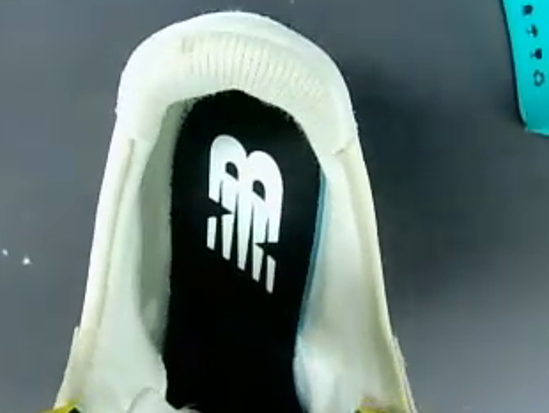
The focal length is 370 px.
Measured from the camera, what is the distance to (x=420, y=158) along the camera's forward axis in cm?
18.8

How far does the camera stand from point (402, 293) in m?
0.197

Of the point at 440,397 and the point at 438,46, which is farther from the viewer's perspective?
the point at 440,397

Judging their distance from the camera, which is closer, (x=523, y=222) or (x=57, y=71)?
(x=57, y=71)

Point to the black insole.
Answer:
(243, 282)

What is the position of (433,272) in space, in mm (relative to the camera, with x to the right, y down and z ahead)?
(90, 33, 197)

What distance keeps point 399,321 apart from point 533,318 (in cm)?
11.7

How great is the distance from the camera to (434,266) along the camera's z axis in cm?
19.7

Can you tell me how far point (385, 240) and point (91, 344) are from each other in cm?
15.0

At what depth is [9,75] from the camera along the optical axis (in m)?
0.157

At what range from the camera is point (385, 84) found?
0.596 feet

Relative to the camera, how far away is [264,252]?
144mm

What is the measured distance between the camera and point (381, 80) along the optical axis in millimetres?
181

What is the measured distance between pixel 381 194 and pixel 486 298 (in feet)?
0.329

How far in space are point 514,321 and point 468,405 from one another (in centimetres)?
6.7

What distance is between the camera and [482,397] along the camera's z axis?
217mm

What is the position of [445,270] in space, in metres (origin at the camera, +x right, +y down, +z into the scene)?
(0.099, 0.032, 0.198)

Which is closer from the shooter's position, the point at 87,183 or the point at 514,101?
the point at 87,183
